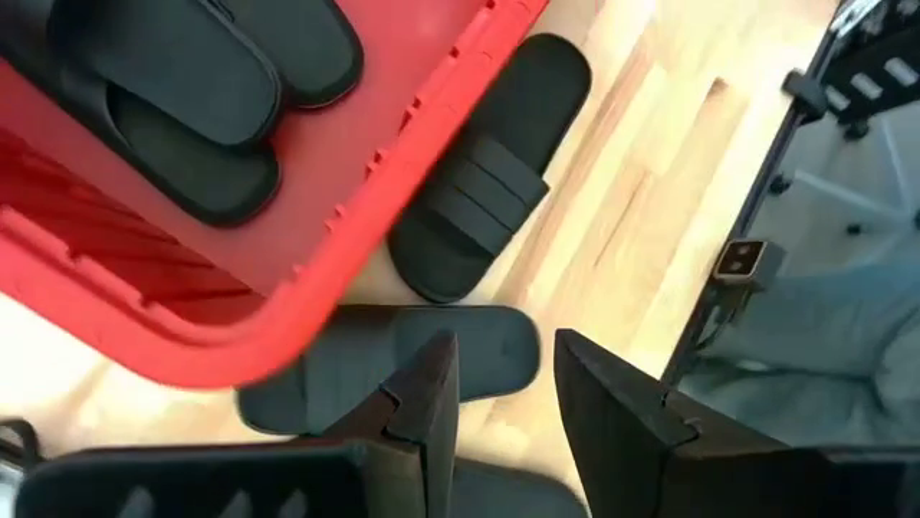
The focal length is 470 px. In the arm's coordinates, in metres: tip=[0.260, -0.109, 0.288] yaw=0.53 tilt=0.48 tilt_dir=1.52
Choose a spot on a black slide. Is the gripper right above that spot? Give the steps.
Black slide: at (475, 203)
Spot straight below the gripper: (385, 303)
Offset right in the picture ≈ 0.067 m
Offset up in the picture ≈ 0.078 m
Picture right, in the arm's axes = (cos(yaw), sin(yaw)) = (cos(0.53), sin(0.53)) = (0.863, 0.506)
Picture up, in the arm's axes = (-sin(yaw), cos(yaw)) = (-0.506, 0.863)
Move = offset right * picture right + offset up * picture up = 0.067 * (0.863, 0.506) + 0.078 * (-0.506, 0.863) = (0.018, 0.101) m
Target = tip + move = (0.260, -0.109) + (0.018, 0.101) = (0.278, -0.008) m
Length of the move = sqrt(0.018^2 + 0.101^2) = 0.103 m
Lined up (within 0.02 m)? 0.103 >= 0.02, so no
